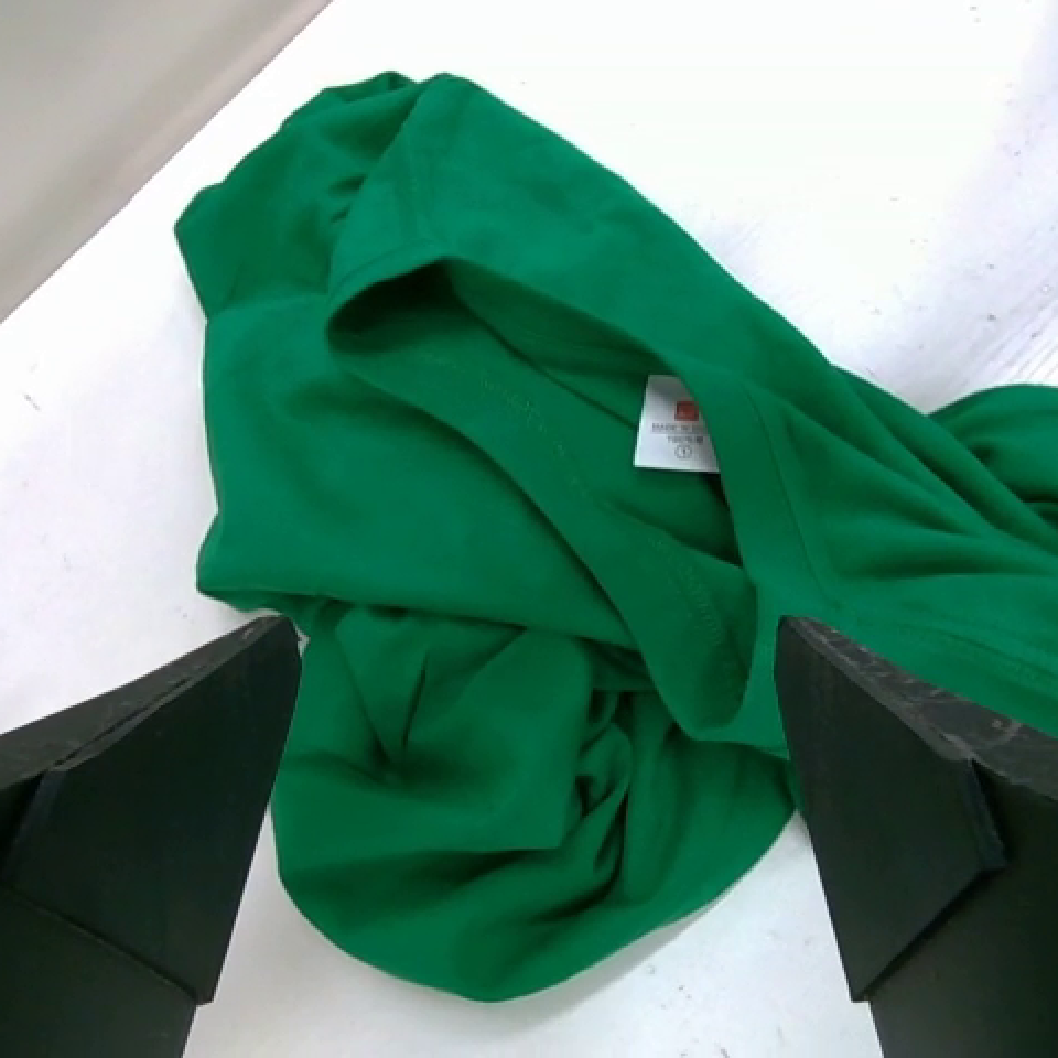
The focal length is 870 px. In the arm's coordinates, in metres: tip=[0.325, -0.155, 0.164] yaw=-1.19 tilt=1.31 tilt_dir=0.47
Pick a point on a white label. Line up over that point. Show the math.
White label: at (673, 435)
Spot straight below the gripper: (685, 758)
Error right in the image: about 0.008 m
Error up in the image: about 0.096 m
Image right, in the arm's axes = (cos(yaw), sin(yaw)) = (cos(-1.19), sin(-1.19)) = (0.372, -0.928)
Image up, in the arm's axes = (-sin(yaw), cos(yaw)) = (0.928, 0.372)
Move = error right * image right + error up * image up = 0.008 * (0.372, -0.928) + 0.096 * (0.928, 0.372) = (0.092, 0.028) m
Target = tip + move = (0.325, -0.155) + (0.092, 0.028) = (0.417, -0.127) m
Distance to move = sqrt(0.092^2 + 0.028^2) = 0.096 m
Lined up before moving (within 0.02 m)? 0.096 >= 0.02, so no
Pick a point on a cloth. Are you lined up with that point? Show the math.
Cloth: at (536, 761)
Spot straight below the gripper: (685, 758)
Error right in the image: about -0.037 m
Error up in the image: about -0.004 m
Image right, in the arm's axes = (cos(yaw), sin(yaw)) = (cos(-1.19), sin(-1.19)) = (0.372, -0.928)
Image up, in the arm's axes = (-sin(yaw), cos(yaw)) = (0.928, 0.372)
Move = error right * image right + error up * image up = -0.037 * (0.372, -0.928) + (-0.004) * (0.928, 0.372) = (-0.017, 0.033) m
Target = tip + move = (0.325, -0.155) + (-0.017, 0.033) = (0.308, -0.122) m
Distance to move = sqrt((-0.017)^2 + 0.033^2) = 0.037 m
Lined up (within 0.02 m)? 0.037 >= 0.02, so no
